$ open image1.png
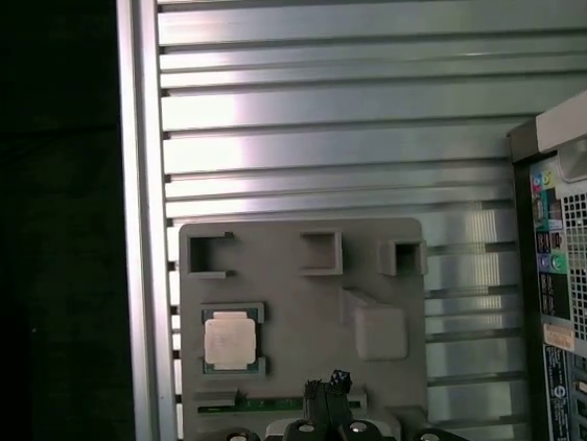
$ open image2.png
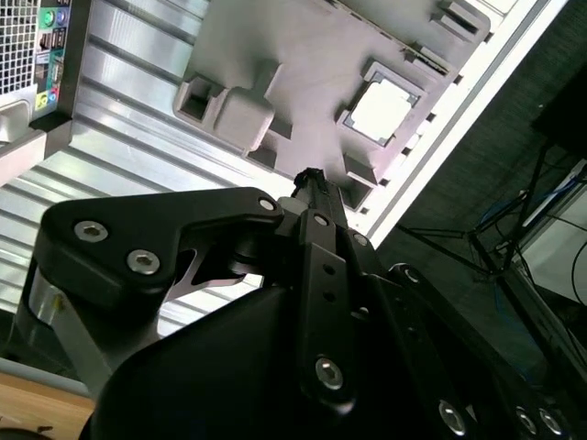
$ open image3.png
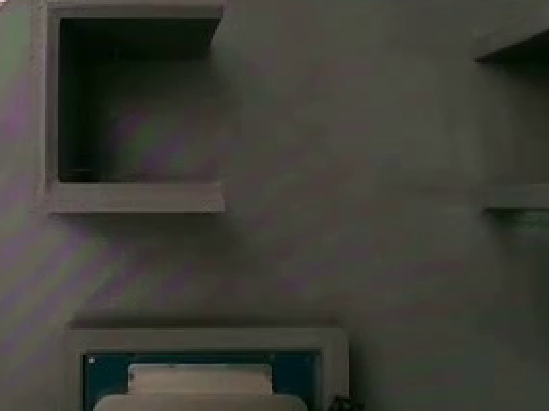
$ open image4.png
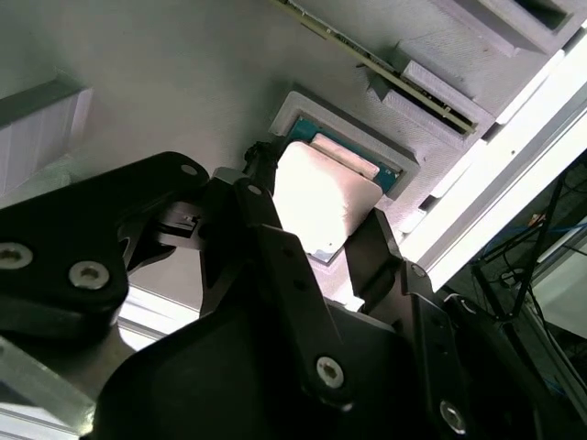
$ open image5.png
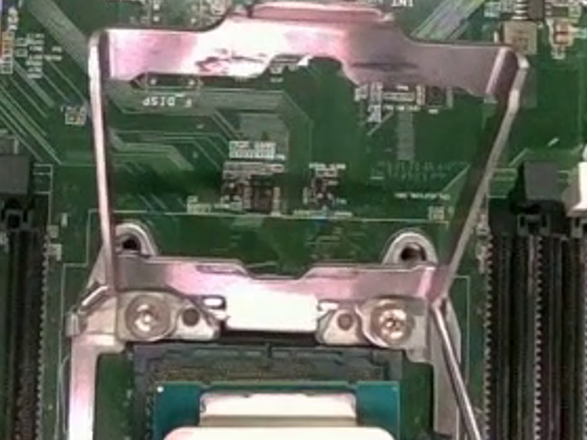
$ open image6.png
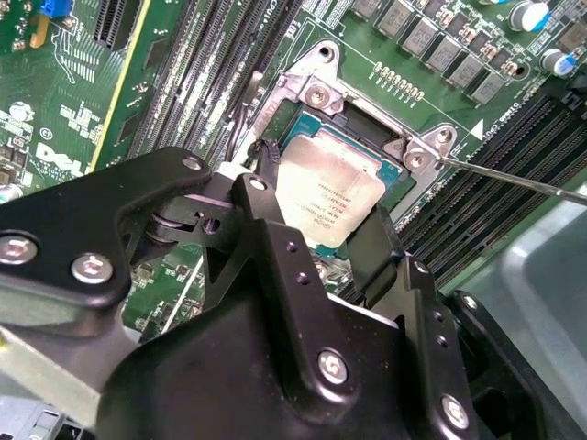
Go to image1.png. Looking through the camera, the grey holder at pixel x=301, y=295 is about 36.7cm away.
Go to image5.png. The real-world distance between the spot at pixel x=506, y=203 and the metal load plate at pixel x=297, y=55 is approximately 5.1cm.
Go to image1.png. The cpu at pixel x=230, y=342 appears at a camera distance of 34.9cm.
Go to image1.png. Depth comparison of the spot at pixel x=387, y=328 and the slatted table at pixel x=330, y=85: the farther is the slatted table at pixel x=330, y=85.
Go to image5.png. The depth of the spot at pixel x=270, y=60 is 16.7cm.
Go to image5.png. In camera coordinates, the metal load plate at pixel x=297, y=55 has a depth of 16.7cm.
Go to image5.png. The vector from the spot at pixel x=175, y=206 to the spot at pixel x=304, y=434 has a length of 5.0cm.
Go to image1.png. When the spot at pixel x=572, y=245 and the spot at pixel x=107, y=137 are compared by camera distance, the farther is the spot at pixel x=107, y=137.
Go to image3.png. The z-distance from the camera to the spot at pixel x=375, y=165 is 17.5cm.
